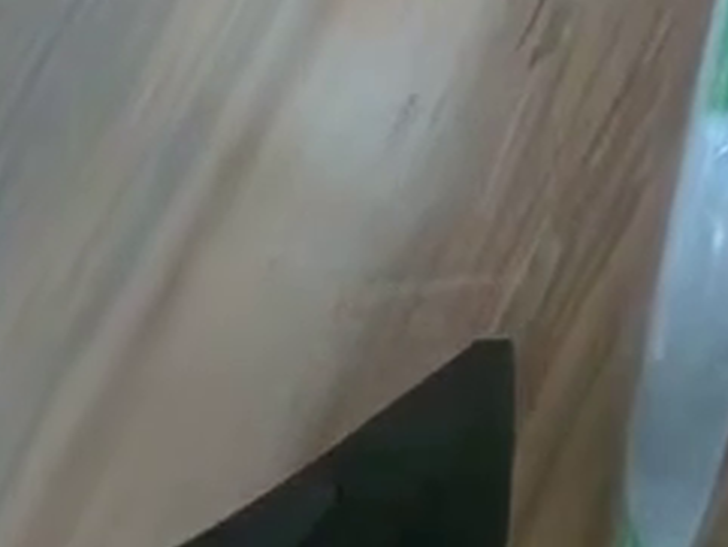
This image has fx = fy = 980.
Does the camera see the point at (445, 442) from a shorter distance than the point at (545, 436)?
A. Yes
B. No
A

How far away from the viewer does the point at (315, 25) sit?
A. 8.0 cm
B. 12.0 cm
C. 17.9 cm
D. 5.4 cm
B

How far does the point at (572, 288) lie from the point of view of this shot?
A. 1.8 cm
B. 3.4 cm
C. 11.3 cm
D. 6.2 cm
C

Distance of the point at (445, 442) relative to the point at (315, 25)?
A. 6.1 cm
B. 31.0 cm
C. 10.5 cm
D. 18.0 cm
A

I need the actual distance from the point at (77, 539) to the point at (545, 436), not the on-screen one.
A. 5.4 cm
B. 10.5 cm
A

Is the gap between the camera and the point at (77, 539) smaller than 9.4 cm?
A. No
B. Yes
A

